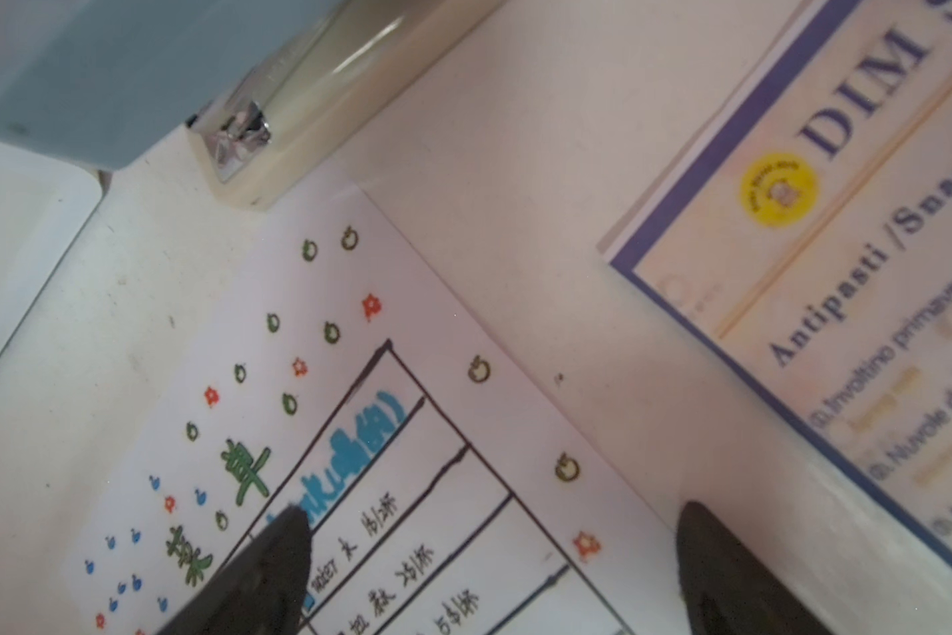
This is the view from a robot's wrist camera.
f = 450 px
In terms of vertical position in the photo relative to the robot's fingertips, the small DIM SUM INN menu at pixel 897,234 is further up.
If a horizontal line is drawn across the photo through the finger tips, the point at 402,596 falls below it.
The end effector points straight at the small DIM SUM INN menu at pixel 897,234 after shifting 0.072 m to the right and 0.058 m up.
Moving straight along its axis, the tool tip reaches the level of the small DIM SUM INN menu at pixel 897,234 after 0.014 m.
